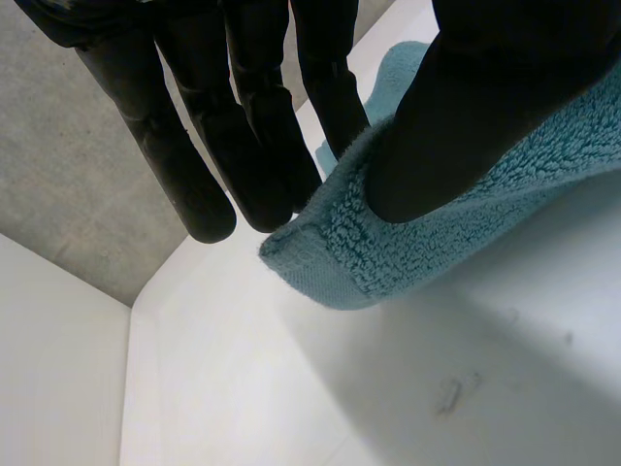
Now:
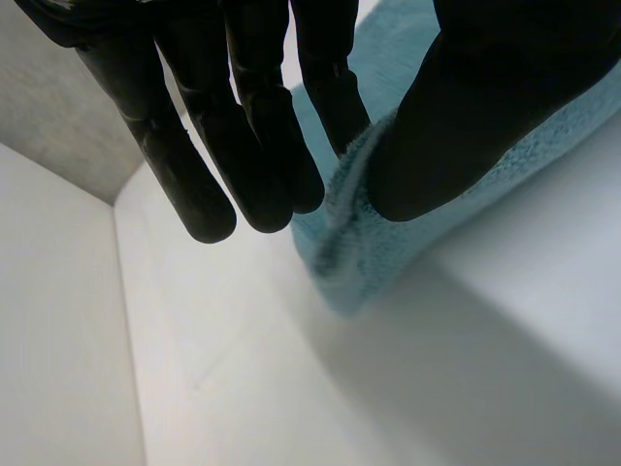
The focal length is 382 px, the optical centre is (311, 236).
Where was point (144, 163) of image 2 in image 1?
[167, 259]
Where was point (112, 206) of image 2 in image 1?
[130, 307]
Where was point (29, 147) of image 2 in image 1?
[48, 246]
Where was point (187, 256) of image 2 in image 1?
[198, 385]
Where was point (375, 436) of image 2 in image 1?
out of view
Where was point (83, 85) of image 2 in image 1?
[109, 182]
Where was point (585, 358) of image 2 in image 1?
out of view
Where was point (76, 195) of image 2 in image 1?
[90, 297]
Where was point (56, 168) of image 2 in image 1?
[74, 267]
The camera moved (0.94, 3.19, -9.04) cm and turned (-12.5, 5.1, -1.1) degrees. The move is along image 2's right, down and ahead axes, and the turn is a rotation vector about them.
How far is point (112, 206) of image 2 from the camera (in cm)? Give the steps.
Match in image 1: (130, 307)
Lens distortion: small
Corrected for the turn = (130, 307) rotated by (12.5, -5.1, 1.1) degrees = (89, 220)
Shift in x = 89 - 112 = -23 px
Pixels from centre = 89 - 311 = -222 px
Depth = (focal length · move right - pixels from centre · move ahead) / shift = (382 · 0.94 - (-222) · (-9.04)) / (-23) = (359.08 - 2006.88) / (-23) = -1647.8 / (-23) = 71.6 cm
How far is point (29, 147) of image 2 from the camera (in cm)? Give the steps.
Match in image 1: (48, 246)
Lens distortion: small
Corrected for the turn = (48, 246) rotated by (12.5, -5.1, 1.1) degrees = (-11, 153)
Shift in x = -11 - 29 = -40 px
Pixels from centre = -11 - 311 = -322 px
Depth = (focal length · move right - pixels from centre · move ahead) / shift = (382 · 0.94 - (-322) · (-9.04)) / (-40) = (359.08 - 2910.88) / (-40) = -2551.8 / (-40) = 63.8 cm
